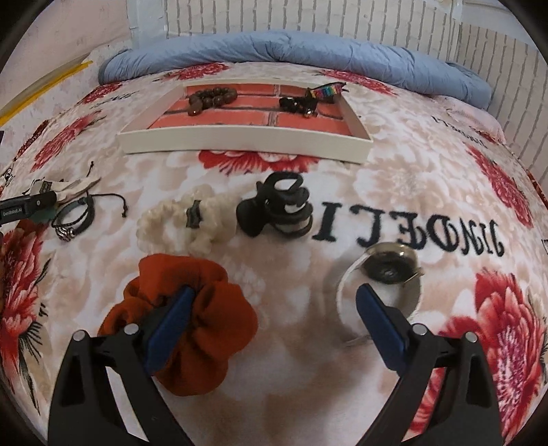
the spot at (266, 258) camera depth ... 151 millimetres
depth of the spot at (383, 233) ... 173 millimetres
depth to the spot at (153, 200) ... 186 millimetres
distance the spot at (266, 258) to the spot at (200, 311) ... 68 millimetres
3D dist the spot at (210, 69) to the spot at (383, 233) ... 766 millimetres
